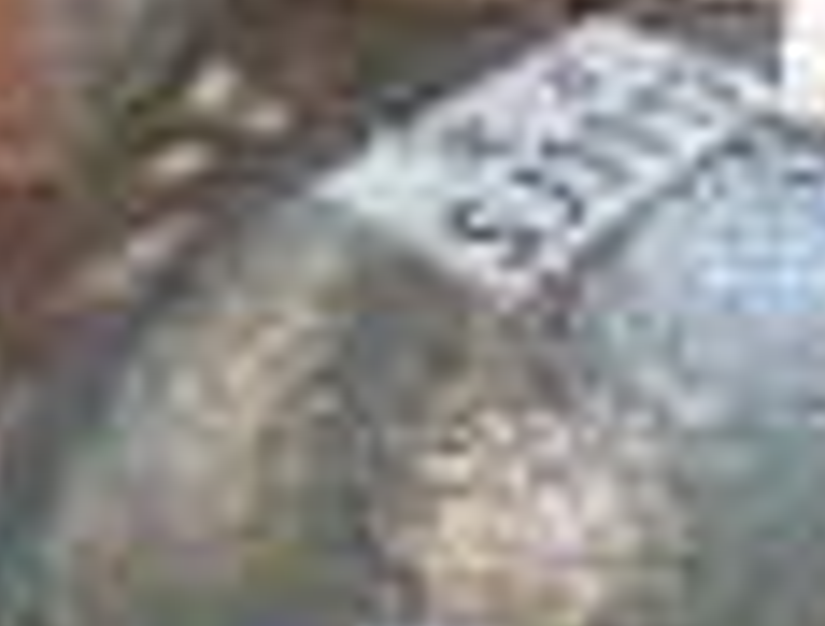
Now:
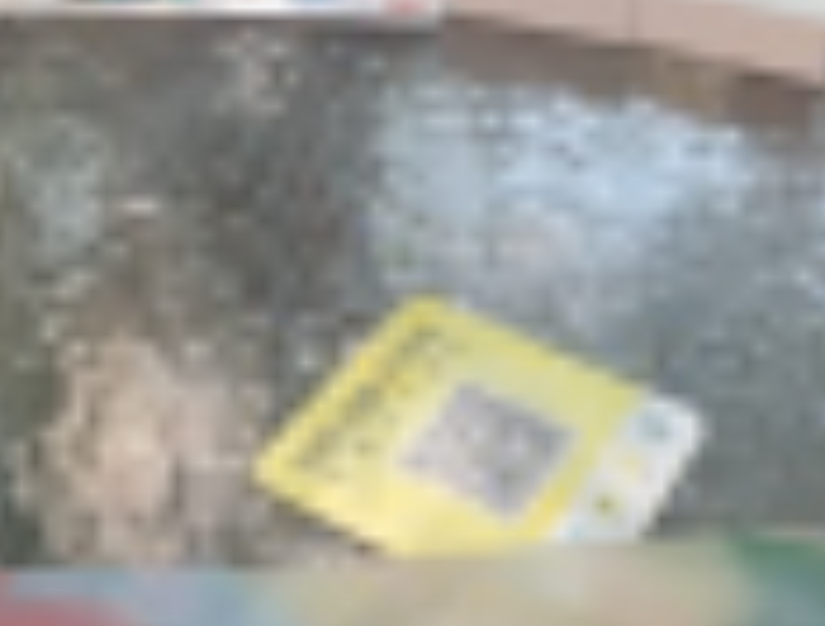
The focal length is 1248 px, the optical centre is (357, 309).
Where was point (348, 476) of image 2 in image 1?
out of view
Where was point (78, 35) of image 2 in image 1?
out of view
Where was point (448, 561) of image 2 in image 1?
out of view
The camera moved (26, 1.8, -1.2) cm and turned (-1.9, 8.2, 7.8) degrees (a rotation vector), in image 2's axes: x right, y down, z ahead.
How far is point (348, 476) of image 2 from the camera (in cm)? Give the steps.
Match in image 1: out of view, so can't triangulate
Depth: about 30.0 cm
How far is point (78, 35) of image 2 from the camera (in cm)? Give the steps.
Match in image 1: out of view, so can't triangulate
Depth: about 46.5 cm
